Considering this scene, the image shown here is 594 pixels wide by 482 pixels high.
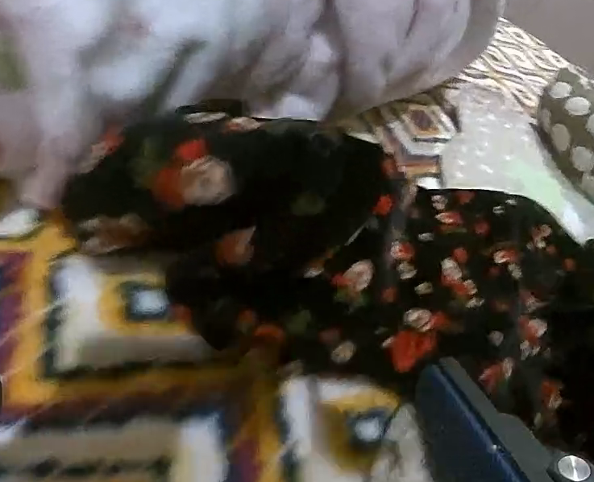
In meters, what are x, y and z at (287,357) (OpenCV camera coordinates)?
(-0.003, 0.052, 0.217)

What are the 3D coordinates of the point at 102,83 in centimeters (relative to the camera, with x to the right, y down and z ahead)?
(-7.5, -6.3, 17.8)

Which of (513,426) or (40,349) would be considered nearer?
(513,426)

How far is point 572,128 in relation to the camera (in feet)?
1.778

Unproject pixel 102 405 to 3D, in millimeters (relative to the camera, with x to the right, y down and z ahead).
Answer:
(-70, 62, 167)

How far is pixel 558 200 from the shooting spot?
472 mm

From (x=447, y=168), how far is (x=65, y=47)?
32.5cm

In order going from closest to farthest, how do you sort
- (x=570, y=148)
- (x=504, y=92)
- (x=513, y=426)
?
(x=513, y=426) < (x=570, y=148) < (x=504, y=92)

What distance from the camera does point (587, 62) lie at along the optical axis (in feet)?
5.961

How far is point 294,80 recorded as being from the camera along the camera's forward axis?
28.3cm

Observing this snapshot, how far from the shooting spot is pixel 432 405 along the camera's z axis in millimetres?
106

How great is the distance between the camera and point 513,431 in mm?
83

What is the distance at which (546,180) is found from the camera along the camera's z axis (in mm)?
495

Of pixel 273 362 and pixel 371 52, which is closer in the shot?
pixel 273 362

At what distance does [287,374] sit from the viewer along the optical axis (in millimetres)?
211

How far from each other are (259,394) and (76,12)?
6.49 inches

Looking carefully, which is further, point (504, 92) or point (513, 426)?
point (504, 92)

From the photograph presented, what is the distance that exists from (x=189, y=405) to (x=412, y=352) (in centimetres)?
10.9

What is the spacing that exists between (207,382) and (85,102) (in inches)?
4.82

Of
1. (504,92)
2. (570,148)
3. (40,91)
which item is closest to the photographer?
(40,91)

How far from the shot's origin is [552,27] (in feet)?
5.852

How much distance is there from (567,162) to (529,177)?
0.442 feet
